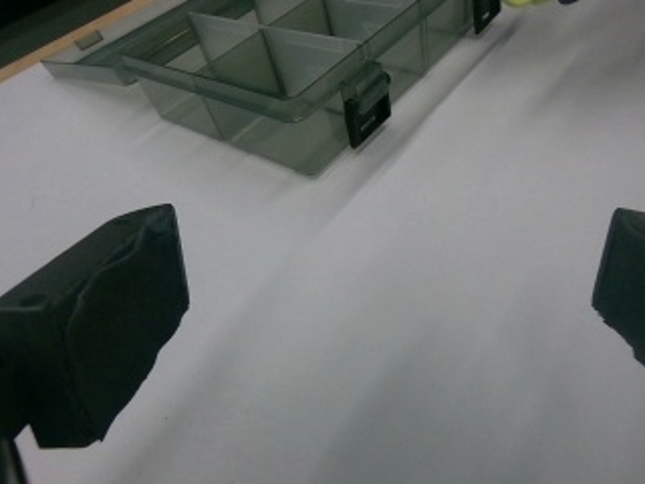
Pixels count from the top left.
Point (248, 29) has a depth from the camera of 23cm.
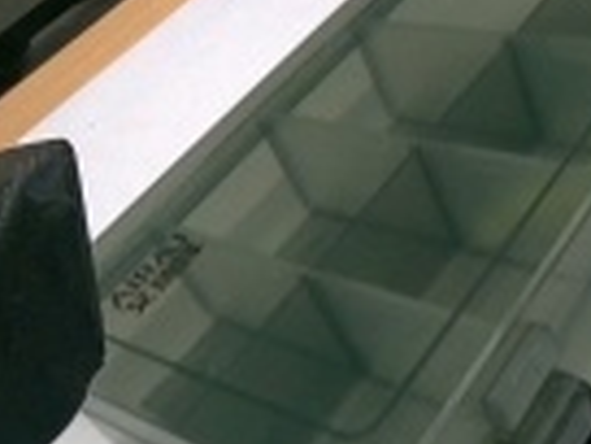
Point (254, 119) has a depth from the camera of 29cm.
